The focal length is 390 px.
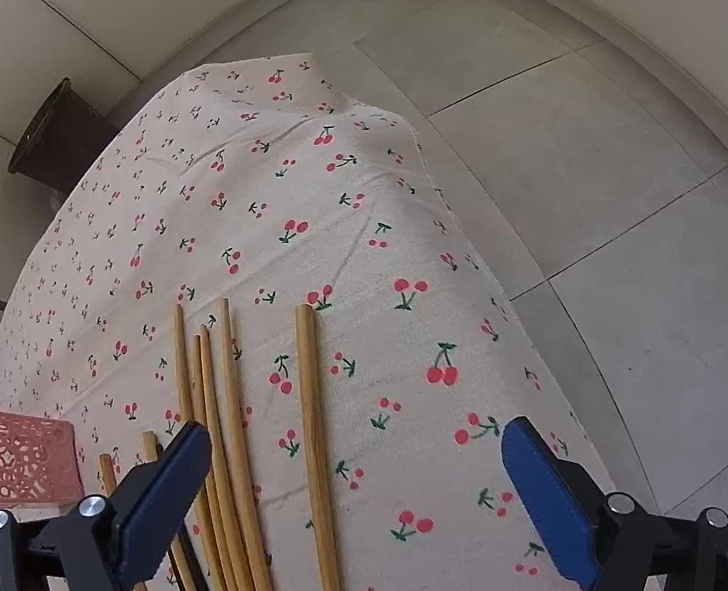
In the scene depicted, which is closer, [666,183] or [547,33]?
[666,183]

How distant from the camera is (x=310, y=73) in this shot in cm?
31.0

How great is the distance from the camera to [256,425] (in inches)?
6.84

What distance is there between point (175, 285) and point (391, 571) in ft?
0.657

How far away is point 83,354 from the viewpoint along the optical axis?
0.810ft

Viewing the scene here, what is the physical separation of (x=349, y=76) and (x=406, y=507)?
0.689m

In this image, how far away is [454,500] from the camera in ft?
0.429

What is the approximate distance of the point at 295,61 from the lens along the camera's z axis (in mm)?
313

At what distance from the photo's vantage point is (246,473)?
0.544 feet

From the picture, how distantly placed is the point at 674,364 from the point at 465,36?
60.6 centimetres

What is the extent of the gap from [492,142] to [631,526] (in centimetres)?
50.4

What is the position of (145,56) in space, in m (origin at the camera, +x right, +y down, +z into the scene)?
(-0.582, -0.661, 0.773)

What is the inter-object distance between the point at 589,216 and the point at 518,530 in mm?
394

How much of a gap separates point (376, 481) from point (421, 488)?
0.063 ft

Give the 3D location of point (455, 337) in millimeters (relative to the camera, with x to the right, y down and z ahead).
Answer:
(37, 17, 153)

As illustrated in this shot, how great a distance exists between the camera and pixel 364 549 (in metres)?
0.136

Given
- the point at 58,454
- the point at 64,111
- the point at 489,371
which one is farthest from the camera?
the point at 64,111

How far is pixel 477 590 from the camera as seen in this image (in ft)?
0.374

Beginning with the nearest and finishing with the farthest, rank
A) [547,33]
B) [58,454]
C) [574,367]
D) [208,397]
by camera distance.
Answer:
[208,397] → [58,454] → [574,367] → [547,33]

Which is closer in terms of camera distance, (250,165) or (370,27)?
(250,165)

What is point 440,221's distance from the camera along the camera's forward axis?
20.0 centimetres

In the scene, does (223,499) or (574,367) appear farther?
(574,367)

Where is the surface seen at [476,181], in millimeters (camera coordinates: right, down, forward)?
(142, -146, 465)
